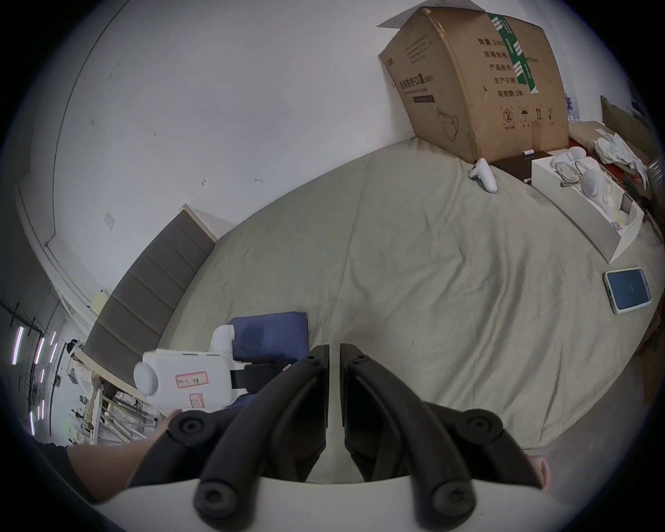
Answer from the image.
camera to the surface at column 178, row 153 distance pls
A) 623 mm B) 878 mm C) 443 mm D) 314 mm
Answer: B) 878 mm
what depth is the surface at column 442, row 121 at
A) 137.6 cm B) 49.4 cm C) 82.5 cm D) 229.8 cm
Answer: B) 49.4 cm
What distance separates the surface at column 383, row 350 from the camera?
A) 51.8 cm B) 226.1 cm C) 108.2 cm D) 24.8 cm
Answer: D) 24.8 cm
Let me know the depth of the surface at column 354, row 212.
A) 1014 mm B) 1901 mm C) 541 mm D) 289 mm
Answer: C) 541 mm
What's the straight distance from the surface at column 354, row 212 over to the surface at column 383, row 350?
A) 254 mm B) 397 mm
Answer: B) 397 mm
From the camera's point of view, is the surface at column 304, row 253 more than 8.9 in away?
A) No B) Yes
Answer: B) Yes
